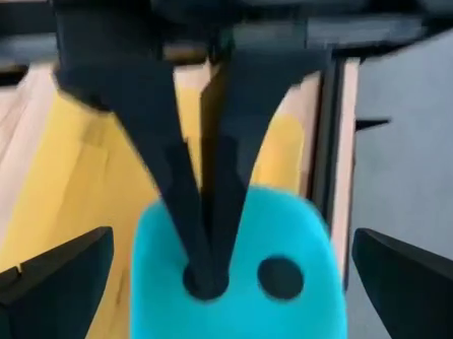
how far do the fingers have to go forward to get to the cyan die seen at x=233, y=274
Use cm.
1.1 cm

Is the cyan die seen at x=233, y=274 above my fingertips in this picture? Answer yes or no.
no

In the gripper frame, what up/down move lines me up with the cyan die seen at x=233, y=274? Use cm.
2.2 cm down

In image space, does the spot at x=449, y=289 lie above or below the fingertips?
below

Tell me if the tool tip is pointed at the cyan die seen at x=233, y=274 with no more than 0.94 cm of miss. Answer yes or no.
no

